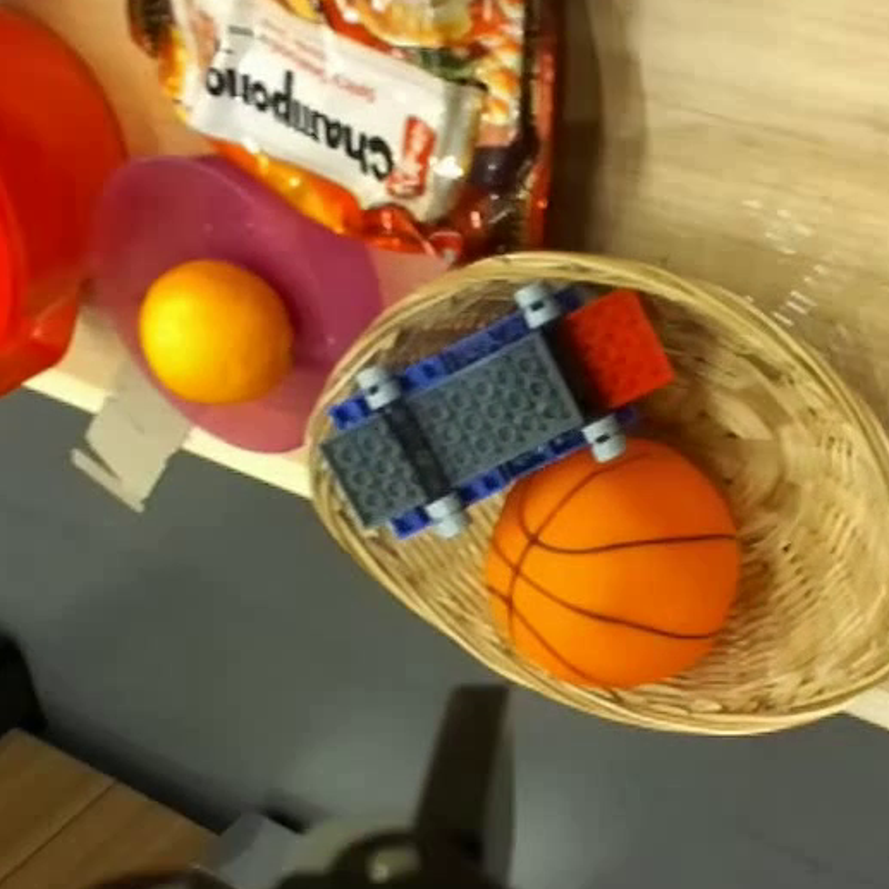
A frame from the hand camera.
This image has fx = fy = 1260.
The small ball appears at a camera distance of 39.5 centimetres.
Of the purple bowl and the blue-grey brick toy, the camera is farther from the purple bowl.
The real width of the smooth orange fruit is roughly 5.7 centimetres.
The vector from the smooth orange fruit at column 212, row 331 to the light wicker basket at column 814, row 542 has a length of 23.9 centimetres.
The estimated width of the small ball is 8.5 centimetres.
